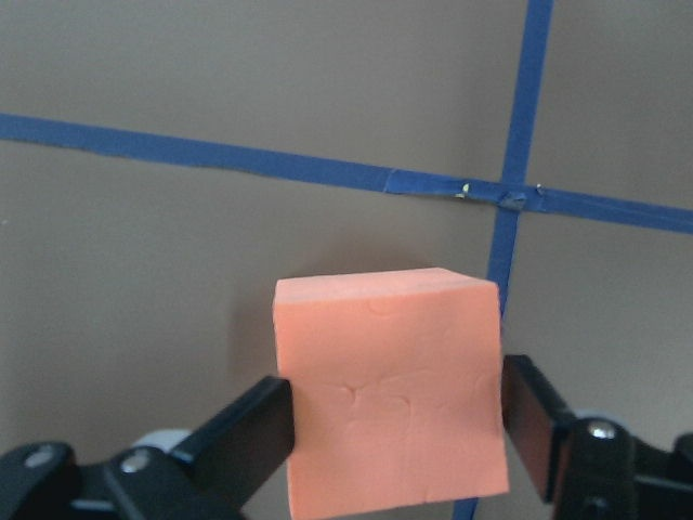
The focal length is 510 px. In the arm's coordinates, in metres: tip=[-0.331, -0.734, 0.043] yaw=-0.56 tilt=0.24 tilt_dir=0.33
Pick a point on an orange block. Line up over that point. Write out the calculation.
Orange block: at (390, 390)
Where the gripper would land: (391, 381)
Gap right in the image ≈ -0.003 m
Gap up in the image ≈ 0.001 m
Image right, in the arm's axes = (cos(yaw), sin(yaw)) = (cos(-0.56), sin(-0.56)) = (0.847, -0.531)
Image up, in the arm's axes = (-sin(yaw), cos(yaw)) = (0.531, 0.847)
Move = gap right × image right + gap up × image up = -0.003 × (0.847, -0.531) + 0.001 × (0.531, 0.847) = (-0.002, 0.002) m
Goal = tip + move = (-0.331, -0.734) + (-0.002, 0.002) = (-0.333, -0.732) m
Distance to move = √((-0.002)² + 0.002²) = 0.003 m
Lined up to begin with (within 0.02 m)? 0.003 < 0.02, so yes
